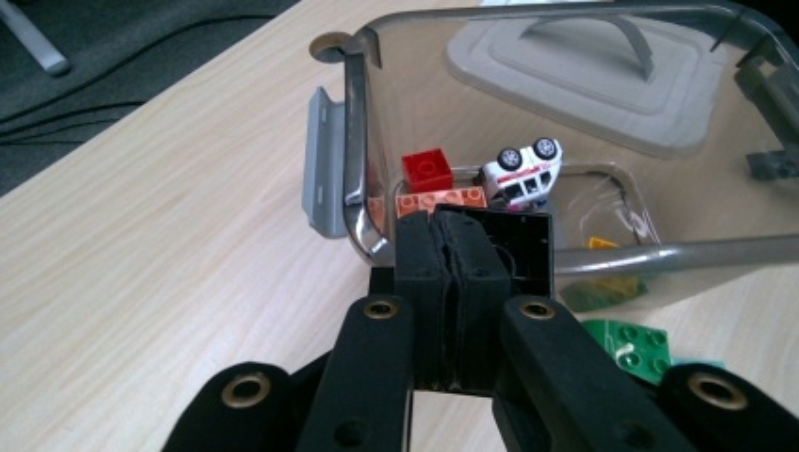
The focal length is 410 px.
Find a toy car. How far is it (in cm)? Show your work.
Location: (517, 177)
Opposite edges: (479, 173), (556, 173)
Size in the image = 556 - 479 = 77 px
Physical size ≈ 5.4 cm
Distance from the camera = focal length × physical size / size in the image = 410 × 5.4 / 77 = 28.8 cm
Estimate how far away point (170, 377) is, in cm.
26.2
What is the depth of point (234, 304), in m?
0.29
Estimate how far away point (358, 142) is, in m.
0.19
